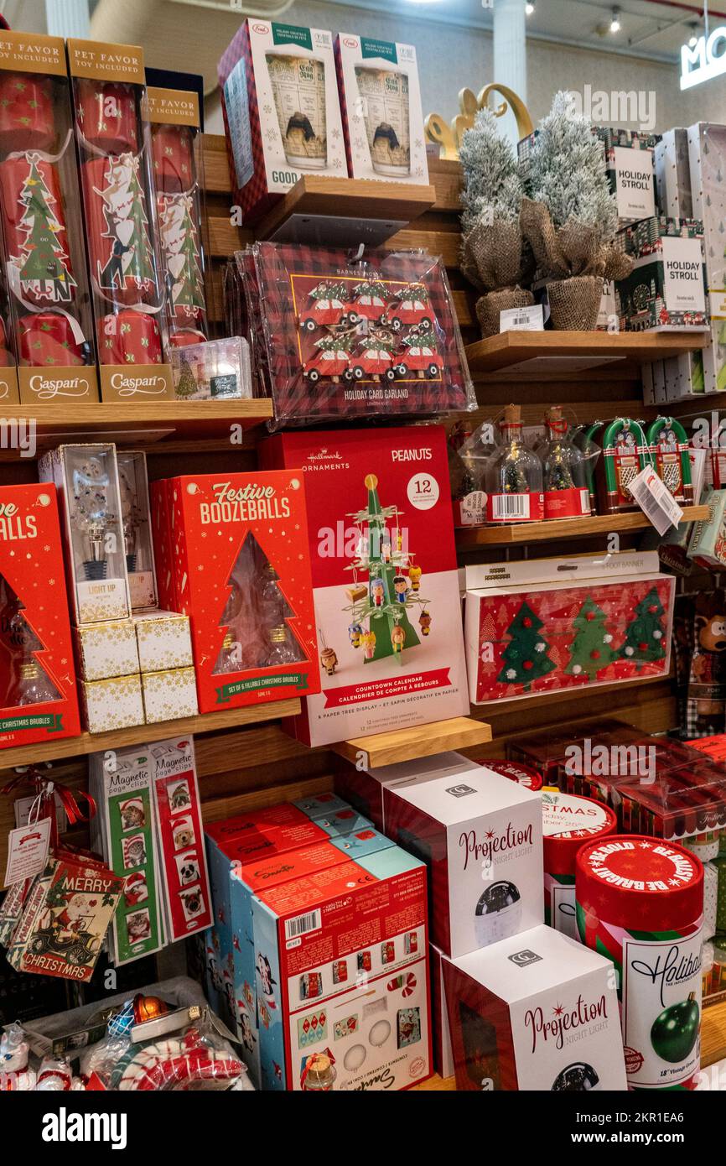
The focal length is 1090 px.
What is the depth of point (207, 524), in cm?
89.6
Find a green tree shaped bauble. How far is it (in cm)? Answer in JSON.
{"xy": [526, 651], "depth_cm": 113.6}
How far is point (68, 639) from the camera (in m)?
0.847
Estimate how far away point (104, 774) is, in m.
0.960
